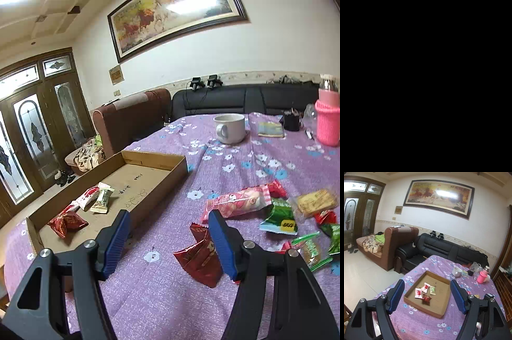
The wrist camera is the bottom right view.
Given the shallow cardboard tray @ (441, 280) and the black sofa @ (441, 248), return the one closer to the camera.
the shallow cardboard tray
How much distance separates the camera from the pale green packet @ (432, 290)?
~42.8 centimeters
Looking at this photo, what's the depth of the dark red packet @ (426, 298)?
~34.5 centimeters
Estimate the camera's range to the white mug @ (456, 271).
~63.2 centimeters
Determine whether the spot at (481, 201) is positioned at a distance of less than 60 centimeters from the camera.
no
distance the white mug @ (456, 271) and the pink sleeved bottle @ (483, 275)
~29.6 centimeters
